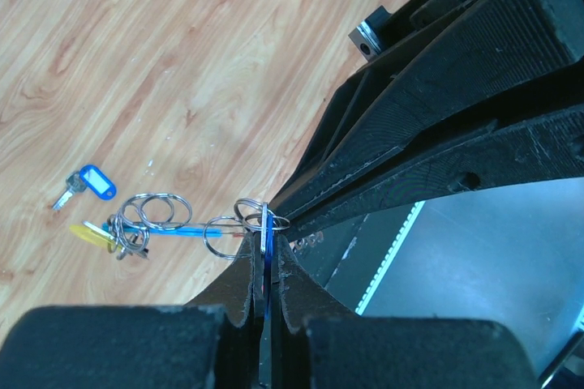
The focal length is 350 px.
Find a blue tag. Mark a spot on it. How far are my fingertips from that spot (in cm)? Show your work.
Where the fingertips would meet: pixel (266, 239), depth ≈ 14.9 cm
Blue tag: pixel (97, 181), depth ≈ 41.3 cm
Forward = object depth - fingertip depth = 41.3 - 14.9 = 26.4 cm
Right of the fingertips ≈ -20.2 cm
Down from the fingertips ≈ -3.6 cm
Straight-line distance = √(forward² + right² + down²) = √(26.4² + (-20.2)² + (-3.6)²) = 33.4 cm
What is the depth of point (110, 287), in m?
0.421
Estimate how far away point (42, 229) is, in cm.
40.6
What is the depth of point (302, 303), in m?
0.078
